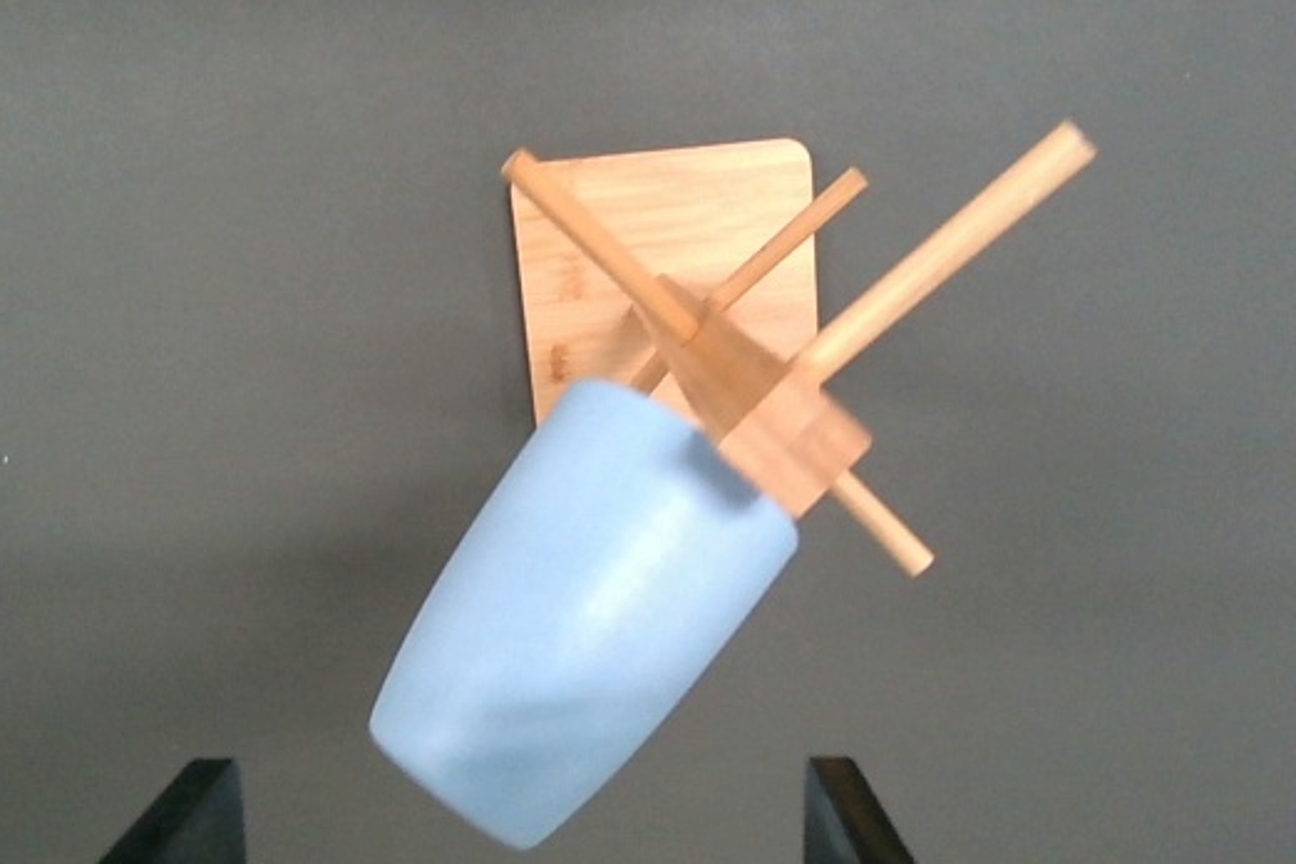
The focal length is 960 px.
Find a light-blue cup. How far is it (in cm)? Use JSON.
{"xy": [619, 554], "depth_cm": 23.0}
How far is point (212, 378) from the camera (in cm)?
55.4
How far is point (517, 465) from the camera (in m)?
0.262
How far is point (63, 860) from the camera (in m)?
0.623
